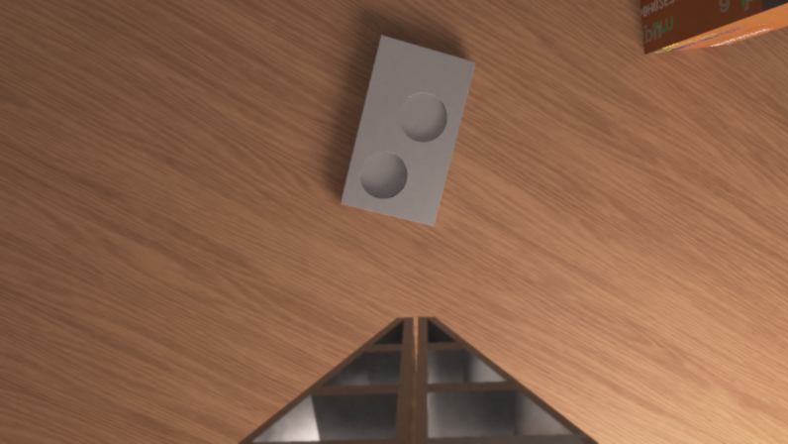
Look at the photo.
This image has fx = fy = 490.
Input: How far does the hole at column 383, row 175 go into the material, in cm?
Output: 0.6
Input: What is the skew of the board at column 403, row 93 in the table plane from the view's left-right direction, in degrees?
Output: 76
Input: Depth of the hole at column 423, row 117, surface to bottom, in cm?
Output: 0.3
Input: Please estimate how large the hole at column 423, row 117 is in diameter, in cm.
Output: 3.2
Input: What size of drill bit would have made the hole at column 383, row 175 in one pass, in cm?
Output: 3.2
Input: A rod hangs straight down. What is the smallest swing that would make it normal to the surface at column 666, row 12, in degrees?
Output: 90
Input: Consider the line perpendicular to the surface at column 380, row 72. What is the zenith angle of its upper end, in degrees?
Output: 0
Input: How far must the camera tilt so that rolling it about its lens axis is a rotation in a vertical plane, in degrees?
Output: 82
